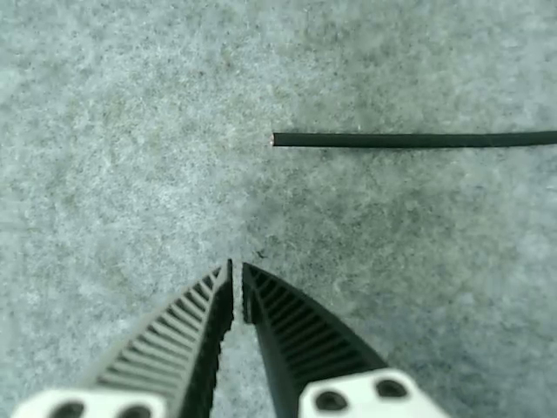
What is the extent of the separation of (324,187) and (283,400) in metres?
0.093

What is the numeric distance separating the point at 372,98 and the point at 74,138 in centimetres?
12.7

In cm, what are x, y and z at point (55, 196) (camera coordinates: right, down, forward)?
(-9.4, -0.5, 16.8)

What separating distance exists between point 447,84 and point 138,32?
0.133 metres

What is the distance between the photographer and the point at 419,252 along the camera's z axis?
153 mm

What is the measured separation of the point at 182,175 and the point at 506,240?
131 millimetres

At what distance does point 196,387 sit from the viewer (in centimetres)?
7.9

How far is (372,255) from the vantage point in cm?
15.5

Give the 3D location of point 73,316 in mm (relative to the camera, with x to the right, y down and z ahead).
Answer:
(-84, 44, 162)

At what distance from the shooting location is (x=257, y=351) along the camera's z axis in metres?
0.154

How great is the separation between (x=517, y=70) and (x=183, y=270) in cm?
15.7

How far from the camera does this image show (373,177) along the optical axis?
0.517 ft

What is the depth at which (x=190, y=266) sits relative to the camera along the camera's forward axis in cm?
16.0

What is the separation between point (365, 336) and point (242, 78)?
0.116 meters

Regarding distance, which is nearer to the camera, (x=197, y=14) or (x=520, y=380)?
(x=520, y=380)

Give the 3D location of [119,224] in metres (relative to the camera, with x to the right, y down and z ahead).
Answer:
(-0.066, 0.006, 0.165)

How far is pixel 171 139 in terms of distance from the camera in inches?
6.55

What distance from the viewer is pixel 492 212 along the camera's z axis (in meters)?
0.153

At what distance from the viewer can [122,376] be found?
79mm
